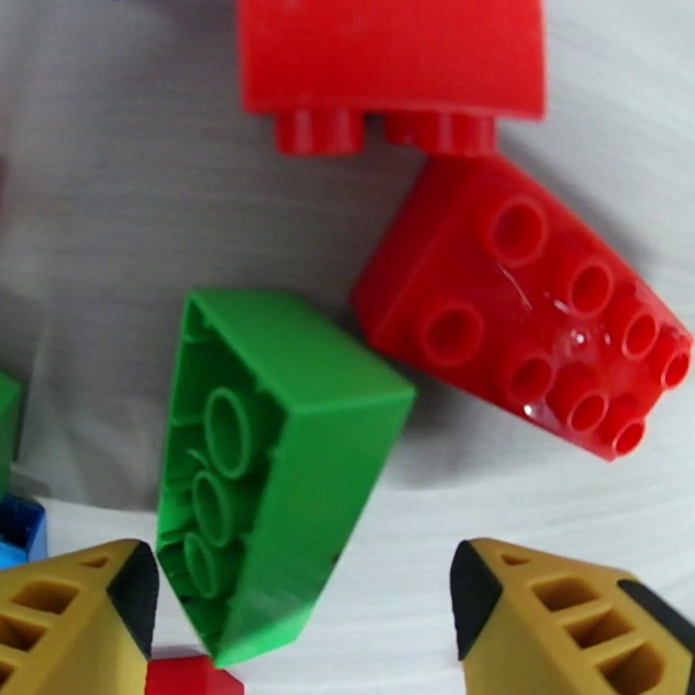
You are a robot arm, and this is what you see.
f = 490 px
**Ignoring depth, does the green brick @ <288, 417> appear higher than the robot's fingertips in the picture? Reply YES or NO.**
YES.

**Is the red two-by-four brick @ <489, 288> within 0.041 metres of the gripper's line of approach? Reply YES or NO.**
NO.

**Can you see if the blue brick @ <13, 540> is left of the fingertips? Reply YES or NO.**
YES.

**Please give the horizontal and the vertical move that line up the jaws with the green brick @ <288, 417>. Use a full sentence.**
The in-plane displacement between the gripper axis and the green brick @ <288, 417> amounts to 0.002 metres to the left and 0.055 metres up.

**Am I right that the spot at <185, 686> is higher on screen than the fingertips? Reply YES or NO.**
NO.

